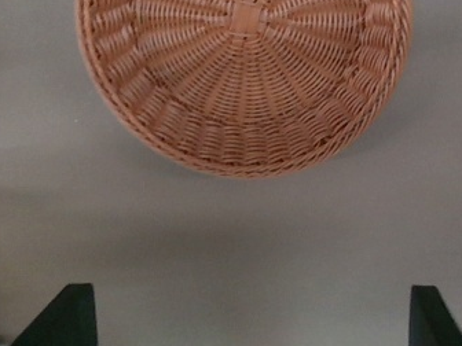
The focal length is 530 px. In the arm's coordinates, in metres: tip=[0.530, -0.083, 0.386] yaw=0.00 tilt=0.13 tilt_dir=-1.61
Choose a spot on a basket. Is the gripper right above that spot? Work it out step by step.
Basket: at (244, 4)
Where the gripper would land: (283, 63)
Error right in the picture ≈ -0.036 m
Error up in the picture ≈ 0.057 m
Picture right, in the arm's axes = (cos(yaw), sin(yaw)) = (cos(0.00), sin(0.00)) = (1.000, 0.000)
Picture up, in the arm's axes = (-sin(yaw), cos(yaw)) = (0.000, 1.000)
Move = error right × picture right + error up × picture up = -0.036 × (1.000, 0.000) + 0.057 × (0.000, 1.000) = (-0.036, 0.057) m
Target = tip + move = (0.530, -0.083) + (-0.036, 0.057) = (0.494, -0.026) m
Distance to move = √((-0.036)² + 0.057²) = 0.067 m
Lined up (within 0.02 m)? 0.067 ≥ 0.02, so no
